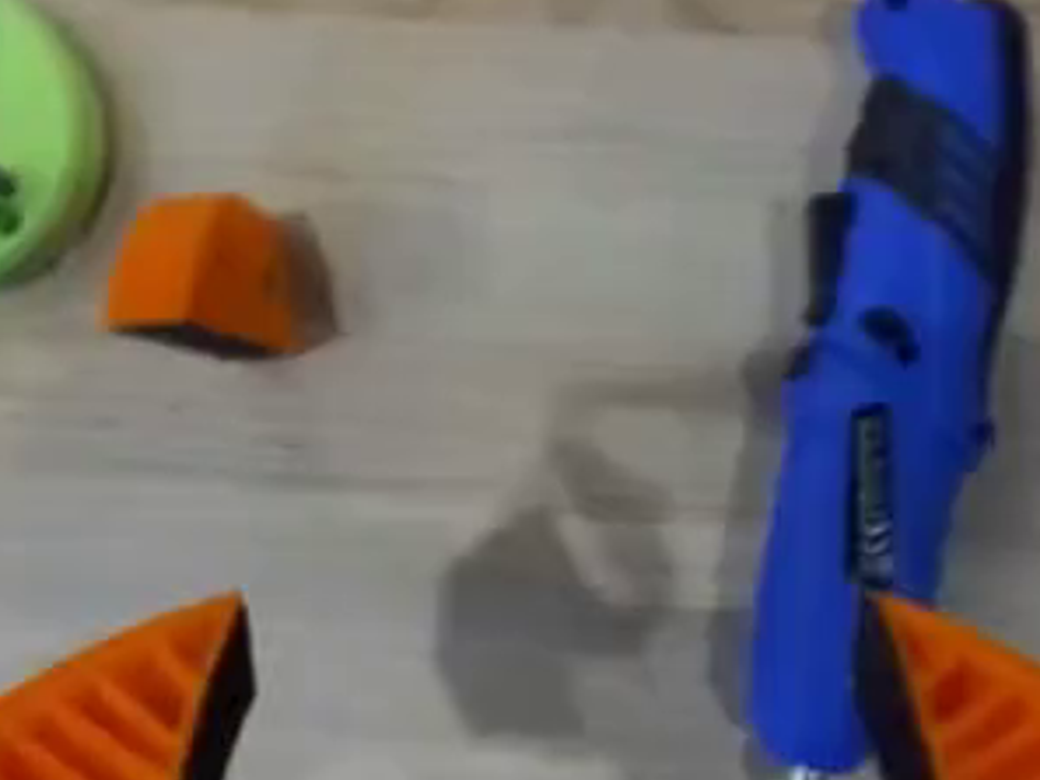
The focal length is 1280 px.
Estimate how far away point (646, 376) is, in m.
0.36
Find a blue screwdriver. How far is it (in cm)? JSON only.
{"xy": [915, 232], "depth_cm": 31.7}
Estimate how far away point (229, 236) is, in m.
0.32
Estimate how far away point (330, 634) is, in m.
0.38
